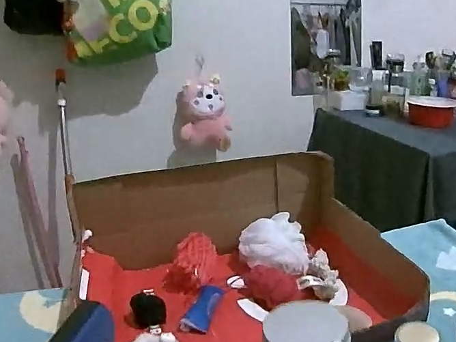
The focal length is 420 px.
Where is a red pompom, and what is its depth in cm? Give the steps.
Location: (270, 287)
Endpoints: (248, 294), (293, 275)
Apparent size = sqrt((293 - 248)**2 + (294 - 275)**2) = 49 px
Actual size ~ 5.8 cm
Distance from the camera = focal length * actual size / apparent size = 420 * 5.8 / 49 = 49.7 cm
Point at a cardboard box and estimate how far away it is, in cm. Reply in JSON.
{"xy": [138, 216], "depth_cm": 52.7}
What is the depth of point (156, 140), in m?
1.385
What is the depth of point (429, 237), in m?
0.633
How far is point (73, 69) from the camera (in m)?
1.209
